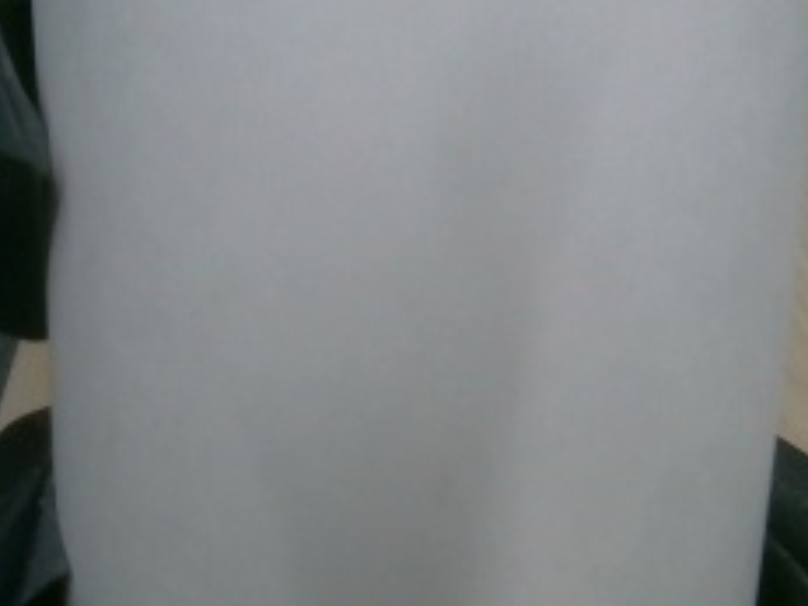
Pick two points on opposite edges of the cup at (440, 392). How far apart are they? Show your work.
Physical size ≈ 6.3 cm
Opposite edges: (57, 392), (778, 392)
Size in pixels = 778 − 57 = 721 px
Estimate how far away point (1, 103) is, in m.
0.080
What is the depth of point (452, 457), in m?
0.055
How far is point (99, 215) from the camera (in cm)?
6.0
